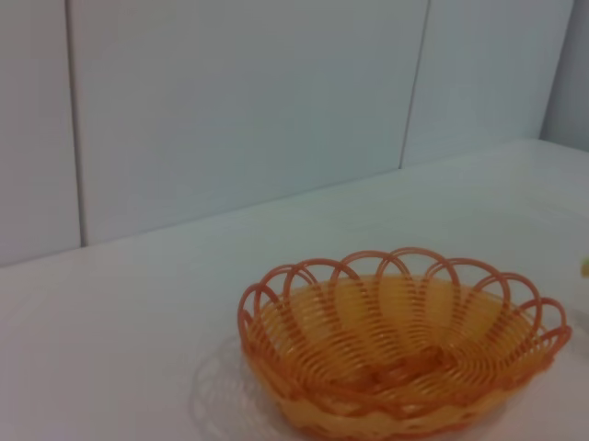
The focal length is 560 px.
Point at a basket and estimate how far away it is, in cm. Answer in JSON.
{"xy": [387, 354], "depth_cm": 31.5}
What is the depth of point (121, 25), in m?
0.376
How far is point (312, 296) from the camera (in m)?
0.323
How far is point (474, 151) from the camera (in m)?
0.788
